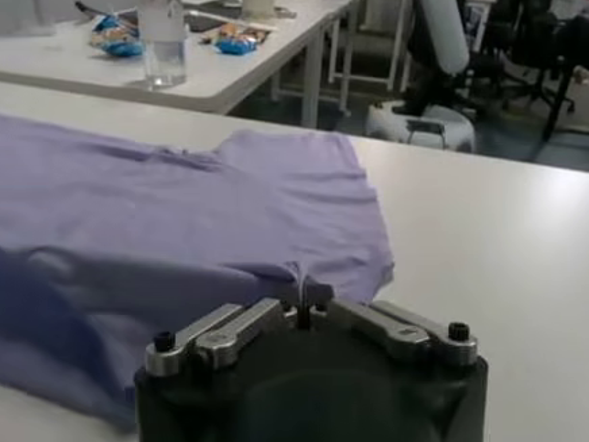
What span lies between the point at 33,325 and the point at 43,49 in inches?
32.88

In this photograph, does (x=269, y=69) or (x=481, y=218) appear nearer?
(x=481, y=218)

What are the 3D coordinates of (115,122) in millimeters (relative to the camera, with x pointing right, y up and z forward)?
(-238, 131, 606)

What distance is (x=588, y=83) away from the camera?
3834 millimetres

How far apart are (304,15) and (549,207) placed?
1.342 m

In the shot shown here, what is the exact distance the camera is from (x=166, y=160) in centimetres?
50.8

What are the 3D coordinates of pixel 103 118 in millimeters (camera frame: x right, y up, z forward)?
(-257, 138, 613)

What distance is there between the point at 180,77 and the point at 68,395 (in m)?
0.611

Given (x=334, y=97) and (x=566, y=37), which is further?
(x=334, y=97)

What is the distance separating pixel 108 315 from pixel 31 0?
98.1cm

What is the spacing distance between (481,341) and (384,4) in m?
4.891

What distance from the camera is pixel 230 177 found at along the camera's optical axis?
1.597 ft

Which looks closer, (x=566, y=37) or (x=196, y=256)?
(x=196, y=256)

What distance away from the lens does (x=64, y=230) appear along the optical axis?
38.8 cm

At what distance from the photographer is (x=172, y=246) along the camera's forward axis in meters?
0.378

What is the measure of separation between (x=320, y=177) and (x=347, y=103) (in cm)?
295.6

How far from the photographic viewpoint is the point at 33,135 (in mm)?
551

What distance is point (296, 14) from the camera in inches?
59.91

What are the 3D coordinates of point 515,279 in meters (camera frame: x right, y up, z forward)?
(0.183, -0.048, 0.361)

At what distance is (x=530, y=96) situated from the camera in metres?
3.496

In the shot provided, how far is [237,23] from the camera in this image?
1.243m

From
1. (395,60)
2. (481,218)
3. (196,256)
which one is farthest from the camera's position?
(395,60)

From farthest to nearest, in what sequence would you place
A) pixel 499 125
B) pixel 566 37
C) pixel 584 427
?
pixel 499 125 > pixel 566 37 > pixel 584 427
